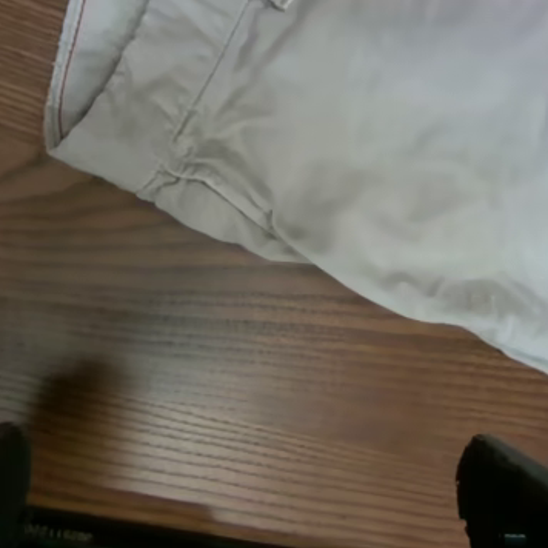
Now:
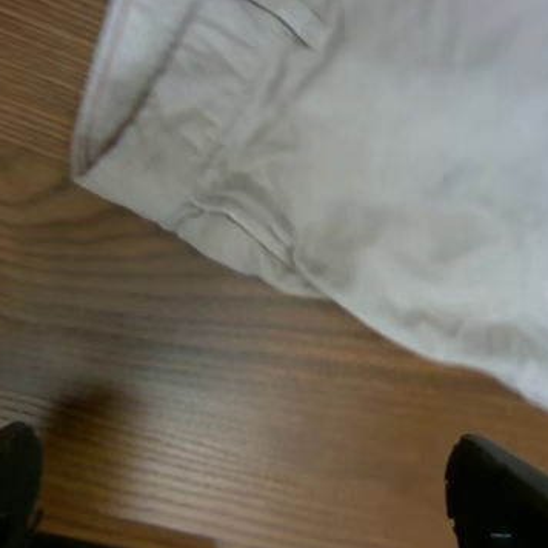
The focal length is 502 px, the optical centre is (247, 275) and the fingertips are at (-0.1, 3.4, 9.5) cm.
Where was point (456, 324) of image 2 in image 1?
[435, 283]
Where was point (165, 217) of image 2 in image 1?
[141, 187]
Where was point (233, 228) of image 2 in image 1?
[210, 196]
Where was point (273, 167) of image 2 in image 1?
[247, 132]
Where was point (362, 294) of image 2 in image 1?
[342, 257]
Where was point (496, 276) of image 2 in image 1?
[473, 234]
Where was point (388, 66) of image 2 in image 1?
[361, 26]
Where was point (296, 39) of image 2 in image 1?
[265, 0]
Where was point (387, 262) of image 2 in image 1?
[365, 225]
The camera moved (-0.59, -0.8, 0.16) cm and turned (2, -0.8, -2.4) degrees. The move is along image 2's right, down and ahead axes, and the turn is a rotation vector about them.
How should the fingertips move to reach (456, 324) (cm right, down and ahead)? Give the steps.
Match in image 1: (435, 283)
Lens distortion: small
Without the rotation = (435, 283) rotated by (-2, 0.8, 2.4) degrees = (442, 309)
Disparity in y = 309 − 324 = -15 px
Pixels from centre = 309 − 275 = 34 px
Depth = (focal length × move down − pixels from centre × move ahead) / disparity = (502 × (-0.8) − 34 × 0.16) / (-15) = (-401.6 − 5.44) / (-15) = -407.04 / (-15) = 27.1 cm
Right of the camera = (x − centre x) × depth / focal length = (456 − 247) × 27.1 / 502 = 11.3 cm
Down from the camera = (y − centre y) × depth / focal length = (324 − 275) × 27.1 / 502 = 2.6 cm
Offset = (right, down, depth) − fingertips = (11.3, 2.6, 27.1) − (-0.1, 3.4, 9.5) = (11.4, -0.8, 17.6) cm
Would the fingertips close on that exact spot? no
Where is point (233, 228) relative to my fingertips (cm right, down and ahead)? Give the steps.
Match in image 1: (210, 196)
Lens distortion: small, but the parallax is too slight for a reliable depth
Depth by eye ≈ 24.2 cm
Right of the camera = (x − centre x) × depth / focal length = (233 − 247) × 24.2 / 502 = -0.7 cm
Down from the camera = (y − centre y) × depth / focal length = (228 − 275) × 24.2 / 502 = -2.3 cm
Offset = (right, down, depth) − fingertips = (-0.7, -2.3, 24.2) − (-0.1, 3.4, 9.5) = (-0.6, -5.7, 14.7) cm
Would the fingertips close on that exact spot? no
